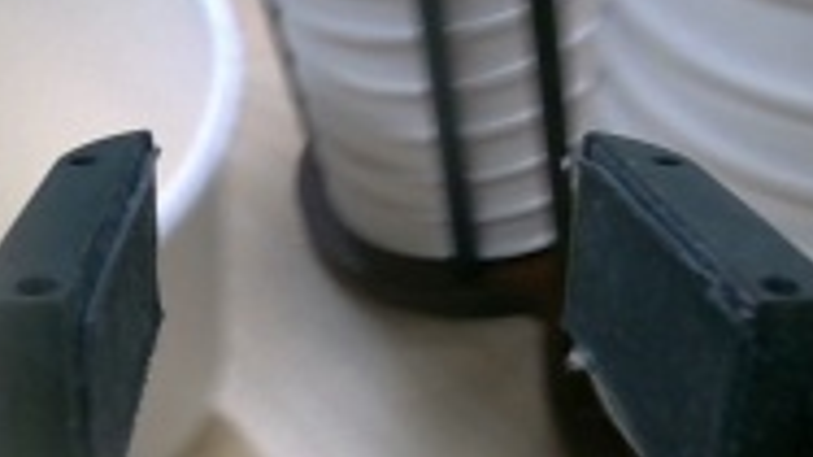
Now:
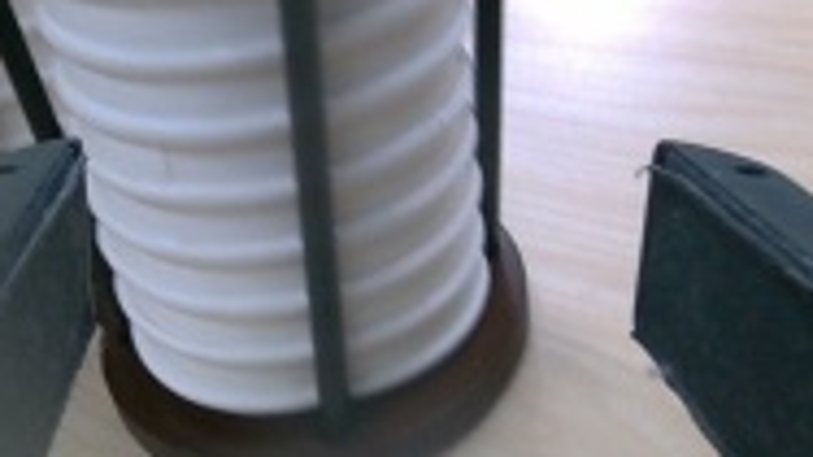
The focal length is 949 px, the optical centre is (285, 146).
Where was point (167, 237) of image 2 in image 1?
hidden
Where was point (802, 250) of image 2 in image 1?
on the gripper
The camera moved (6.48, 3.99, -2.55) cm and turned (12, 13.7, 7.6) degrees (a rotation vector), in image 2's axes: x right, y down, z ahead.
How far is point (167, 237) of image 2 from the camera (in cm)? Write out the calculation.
Same point in image 1: hidden, so can't triangulate
Estimated depth ~ 18.6 cm
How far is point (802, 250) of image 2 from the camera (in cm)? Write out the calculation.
Same point in image 1: it moves with the camera, so can't triangulate
Estimated depth ~ 7.7 cm
